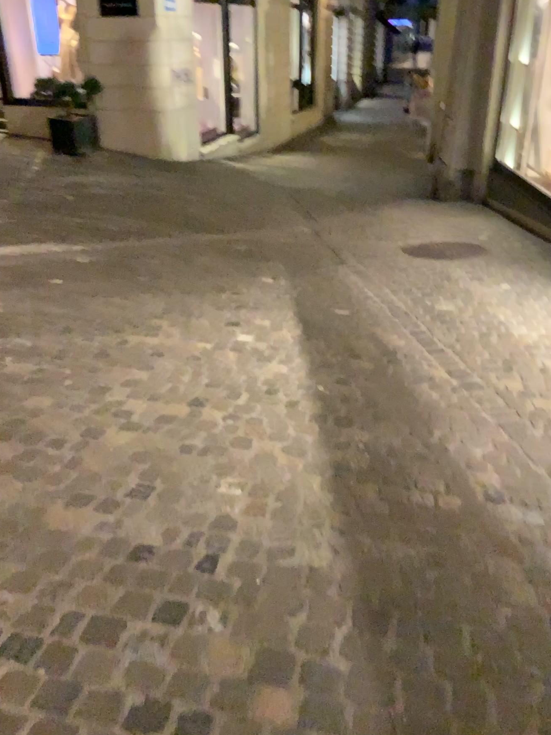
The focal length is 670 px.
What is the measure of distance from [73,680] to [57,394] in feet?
5.53

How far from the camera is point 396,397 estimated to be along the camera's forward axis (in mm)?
3088

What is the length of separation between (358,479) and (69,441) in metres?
1.12

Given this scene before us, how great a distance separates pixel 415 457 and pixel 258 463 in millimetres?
606

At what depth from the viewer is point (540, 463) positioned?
254 cm

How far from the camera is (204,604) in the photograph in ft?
5.75

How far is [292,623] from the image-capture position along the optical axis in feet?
5.55

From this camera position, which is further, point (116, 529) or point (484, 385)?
point (484, 385)

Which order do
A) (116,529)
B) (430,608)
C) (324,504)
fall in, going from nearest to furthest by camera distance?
1. (430,608)
2. (116,529)
3. (324,504)

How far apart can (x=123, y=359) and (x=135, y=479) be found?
1193 millimetres

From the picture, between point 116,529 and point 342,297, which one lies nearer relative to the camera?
point 116,529

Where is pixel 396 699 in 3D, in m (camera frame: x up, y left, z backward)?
(-0.73, -0.27, -1.47)

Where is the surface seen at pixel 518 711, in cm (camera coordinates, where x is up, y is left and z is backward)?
(-75, -53, -145)

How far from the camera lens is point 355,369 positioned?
3402 mm

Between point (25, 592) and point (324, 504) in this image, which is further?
point (324, 504)

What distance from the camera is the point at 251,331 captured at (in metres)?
3.89

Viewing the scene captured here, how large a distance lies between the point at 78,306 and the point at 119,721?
126 inches

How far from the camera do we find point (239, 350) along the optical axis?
360 cm

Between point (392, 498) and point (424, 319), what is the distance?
210 centimetres

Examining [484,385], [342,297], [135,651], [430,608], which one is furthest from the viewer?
[342,297]

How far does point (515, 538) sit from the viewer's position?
206 centimetres

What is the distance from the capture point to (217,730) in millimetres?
1392

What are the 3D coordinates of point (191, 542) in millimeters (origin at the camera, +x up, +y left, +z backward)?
(-526, 251, -2011)
